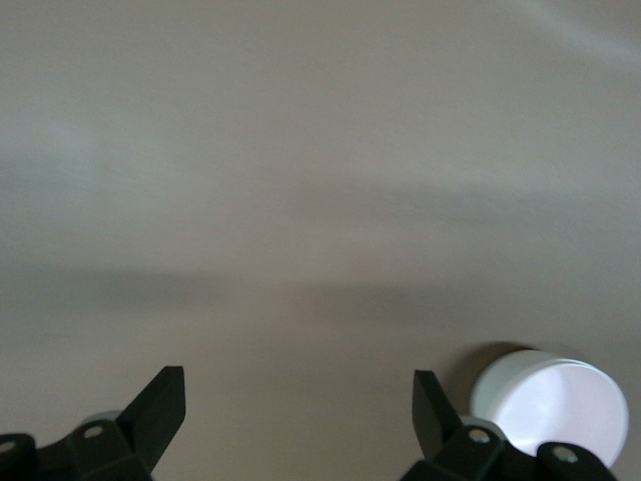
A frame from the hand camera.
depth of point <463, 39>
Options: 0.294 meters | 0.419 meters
0.294 meters
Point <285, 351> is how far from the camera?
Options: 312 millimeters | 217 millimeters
312 millimeters
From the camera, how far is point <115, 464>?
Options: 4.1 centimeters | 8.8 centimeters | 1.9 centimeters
8.8 centimeters
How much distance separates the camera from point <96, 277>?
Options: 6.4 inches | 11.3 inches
11.3 inches
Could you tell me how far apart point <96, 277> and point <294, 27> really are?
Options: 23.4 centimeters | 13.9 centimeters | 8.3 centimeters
23.4 centimeters
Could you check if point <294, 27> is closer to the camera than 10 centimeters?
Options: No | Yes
No
